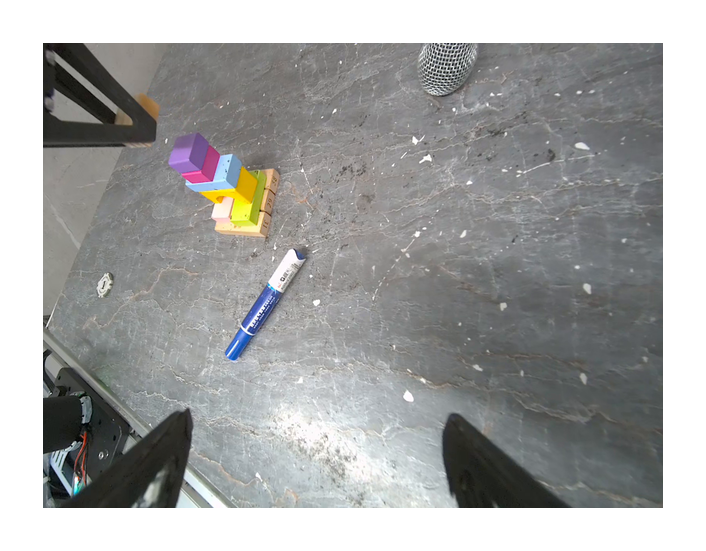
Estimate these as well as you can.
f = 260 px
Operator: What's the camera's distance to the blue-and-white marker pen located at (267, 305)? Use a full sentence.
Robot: The z-distance from the camera to the blue-and-white marker pen located at (267, 305) is 258 millimetres.
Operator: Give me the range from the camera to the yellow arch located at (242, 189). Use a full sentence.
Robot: The yellow arch located at (242, 189) is at a depth of 264 millimetres.
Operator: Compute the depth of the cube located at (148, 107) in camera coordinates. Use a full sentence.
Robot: Measured from the camera, the cube located at (148, 107) is 172 millimetres away.
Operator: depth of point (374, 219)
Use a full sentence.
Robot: Along the camera's viewing axis, point (374, 219) is 263 millimetres out.
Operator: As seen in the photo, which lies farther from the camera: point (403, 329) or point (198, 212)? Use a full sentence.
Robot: Of point (403, 329) and point (198, 212), the one farther from the camera is point (198, 212).
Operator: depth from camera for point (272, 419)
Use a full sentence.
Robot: The estimated depth of point (272, 419) from the camera is 243 millimetres.
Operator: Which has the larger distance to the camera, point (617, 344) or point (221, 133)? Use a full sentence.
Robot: As for point (617, 344) and point (221, 133), the farther away is point (221, 133).
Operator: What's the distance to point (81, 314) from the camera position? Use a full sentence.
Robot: The distance between the camera and point (81, 314) comes out to 386 millimetres.
